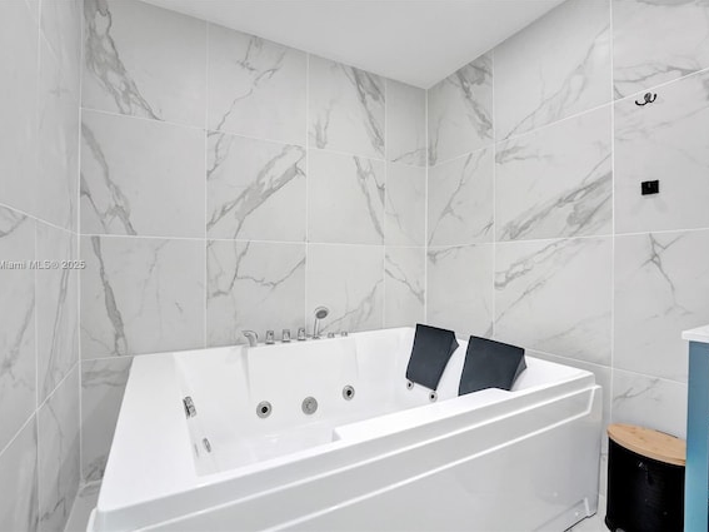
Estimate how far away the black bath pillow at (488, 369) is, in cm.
162.0
